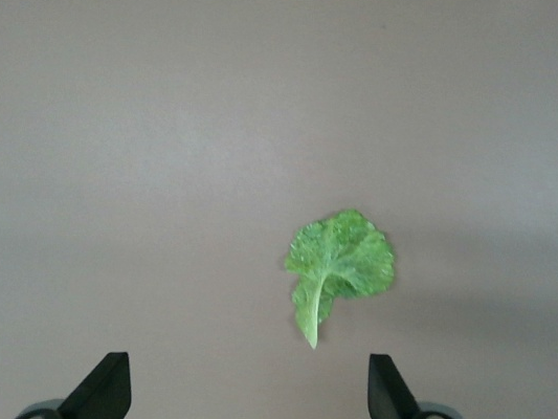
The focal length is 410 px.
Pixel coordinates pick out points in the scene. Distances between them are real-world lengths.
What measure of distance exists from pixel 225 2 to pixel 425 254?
0.403 meters

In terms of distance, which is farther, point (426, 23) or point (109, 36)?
point (109, 36)

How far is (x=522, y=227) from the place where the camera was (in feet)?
1.592

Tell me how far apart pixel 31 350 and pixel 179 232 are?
0.951 feet

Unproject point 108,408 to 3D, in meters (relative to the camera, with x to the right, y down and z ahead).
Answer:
(-0.056, 0.065, 0.129)

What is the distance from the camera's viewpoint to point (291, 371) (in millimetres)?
529

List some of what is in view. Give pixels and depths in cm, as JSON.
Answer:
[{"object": "lettuce", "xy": [339, 265], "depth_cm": 49.8}]

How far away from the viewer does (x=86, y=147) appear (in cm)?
55.1

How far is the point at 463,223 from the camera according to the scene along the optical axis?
19.44 inches

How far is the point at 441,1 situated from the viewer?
48.6cm

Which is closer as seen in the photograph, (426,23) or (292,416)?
(426,23)

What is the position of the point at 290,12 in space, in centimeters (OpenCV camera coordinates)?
(1.4, -24.4, 50.9)

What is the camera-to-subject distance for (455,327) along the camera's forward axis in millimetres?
500

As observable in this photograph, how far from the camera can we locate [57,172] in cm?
55.8

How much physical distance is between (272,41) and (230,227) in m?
0.241

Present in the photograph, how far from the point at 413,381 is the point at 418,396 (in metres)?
0.020

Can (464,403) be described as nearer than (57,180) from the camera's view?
Yes

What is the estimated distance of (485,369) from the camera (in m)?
0.497
